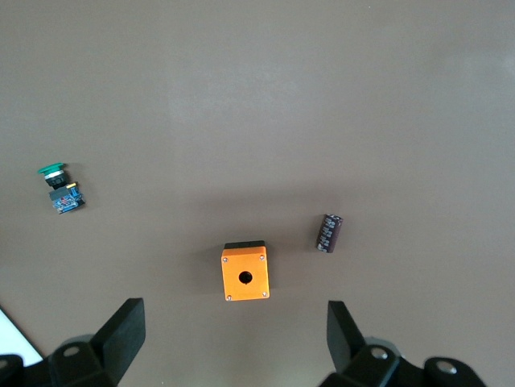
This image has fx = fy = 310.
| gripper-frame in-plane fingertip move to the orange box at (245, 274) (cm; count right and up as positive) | [-1.0, -11.2] |
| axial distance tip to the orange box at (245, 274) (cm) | 34.1 |
